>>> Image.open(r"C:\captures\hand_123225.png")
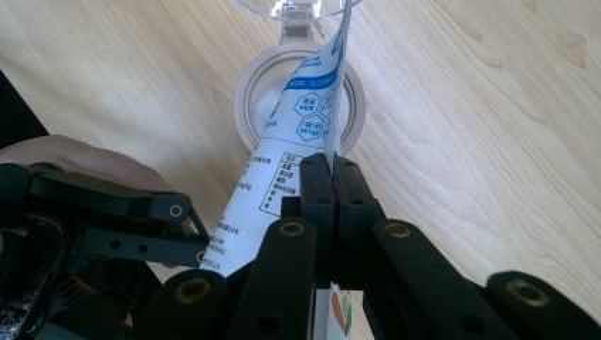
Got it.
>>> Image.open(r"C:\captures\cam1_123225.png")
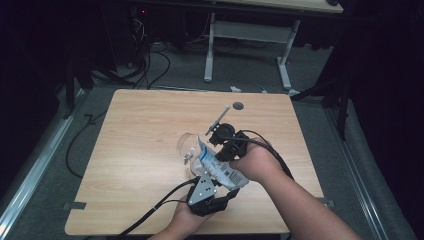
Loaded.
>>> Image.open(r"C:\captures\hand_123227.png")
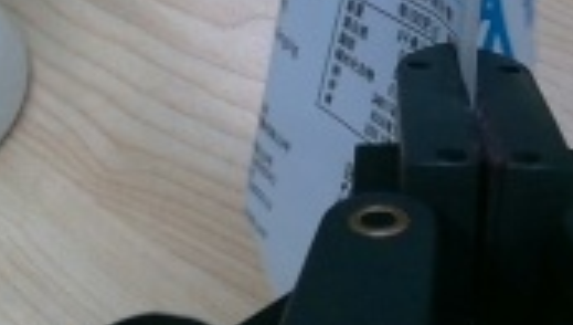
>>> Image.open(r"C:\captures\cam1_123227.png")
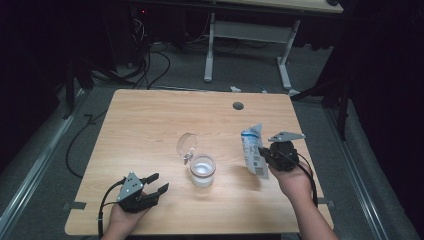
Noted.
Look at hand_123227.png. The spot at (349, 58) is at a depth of 5.3 in.
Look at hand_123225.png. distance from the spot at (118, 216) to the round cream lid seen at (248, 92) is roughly 3.8 in
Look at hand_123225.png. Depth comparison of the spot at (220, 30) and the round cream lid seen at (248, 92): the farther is the spot at (220, 30).
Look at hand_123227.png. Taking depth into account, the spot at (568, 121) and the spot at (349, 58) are 5.1 in apart.
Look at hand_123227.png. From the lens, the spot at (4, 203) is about 9.6 in away.
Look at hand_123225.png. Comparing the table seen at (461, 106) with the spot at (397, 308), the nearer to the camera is the spot at (397, 308).
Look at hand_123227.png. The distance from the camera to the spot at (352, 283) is 2.6 in.
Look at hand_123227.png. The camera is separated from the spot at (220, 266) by 9.0 in.
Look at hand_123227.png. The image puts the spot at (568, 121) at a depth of 9.2 in.
